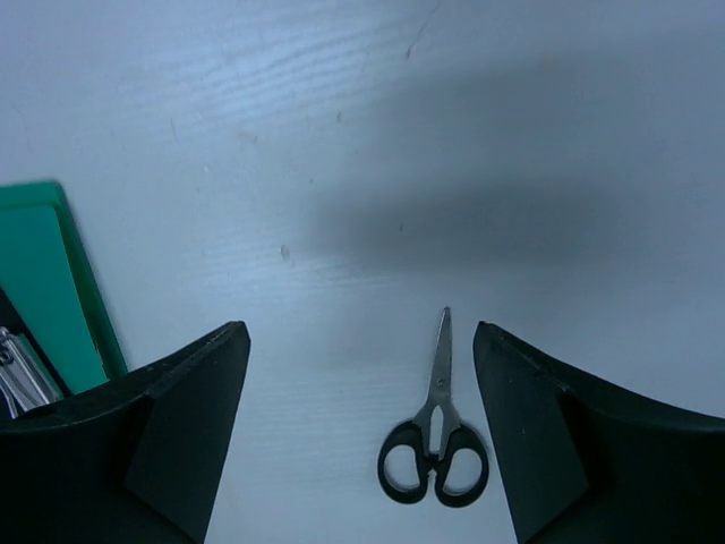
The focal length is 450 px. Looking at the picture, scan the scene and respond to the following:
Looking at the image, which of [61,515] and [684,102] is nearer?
[61,515]

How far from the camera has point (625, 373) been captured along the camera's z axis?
0.210m

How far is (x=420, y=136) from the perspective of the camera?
7.12 inches

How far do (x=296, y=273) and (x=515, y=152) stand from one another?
109 mm

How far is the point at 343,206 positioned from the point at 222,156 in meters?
0.056

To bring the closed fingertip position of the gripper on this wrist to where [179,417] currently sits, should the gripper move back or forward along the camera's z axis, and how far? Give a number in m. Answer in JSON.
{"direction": "back", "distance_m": 0.055}

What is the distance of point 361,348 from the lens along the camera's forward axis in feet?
0.719

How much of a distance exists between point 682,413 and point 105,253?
0.228m

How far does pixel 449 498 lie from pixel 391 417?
60mm

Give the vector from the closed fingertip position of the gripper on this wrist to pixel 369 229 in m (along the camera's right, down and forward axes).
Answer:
(0.005, -0.039, 0.048)

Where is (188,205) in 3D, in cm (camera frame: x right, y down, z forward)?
(-7.7, -2.9, 20.1)

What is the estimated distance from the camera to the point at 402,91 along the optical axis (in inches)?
6.91

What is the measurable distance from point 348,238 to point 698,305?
157mm

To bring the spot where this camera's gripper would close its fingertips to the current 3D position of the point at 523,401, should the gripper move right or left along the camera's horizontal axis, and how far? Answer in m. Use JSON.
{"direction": "right", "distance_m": 0.037}

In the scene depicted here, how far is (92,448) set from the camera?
0.212 feet

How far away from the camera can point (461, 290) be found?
0.203 meters

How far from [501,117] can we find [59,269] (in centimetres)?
21.4

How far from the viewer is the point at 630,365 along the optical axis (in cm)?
20.8

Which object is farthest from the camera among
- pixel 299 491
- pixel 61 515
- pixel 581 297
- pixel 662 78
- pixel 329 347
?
pixel 299 491

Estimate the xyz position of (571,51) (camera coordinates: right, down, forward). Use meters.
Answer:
(0.080, -0.082, 0.165)

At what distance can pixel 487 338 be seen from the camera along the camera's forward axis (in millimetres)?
130

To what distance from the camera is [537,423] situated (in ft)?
0.302

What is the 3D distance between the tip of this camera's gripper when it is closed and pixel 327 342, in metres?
0.074

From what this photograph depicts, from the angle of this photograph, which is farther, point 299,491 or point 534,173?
point 299,491

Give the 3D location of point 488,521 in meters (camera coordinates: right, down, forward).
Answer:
(0.074, 0.144, 0.252)

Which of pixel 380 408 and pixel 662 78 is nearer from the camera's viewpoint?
pixel 662 78

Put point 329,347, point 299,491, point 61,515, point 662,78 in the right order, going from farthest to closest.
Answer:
point 299,491
point 329,347
point 662,78
point 61,515
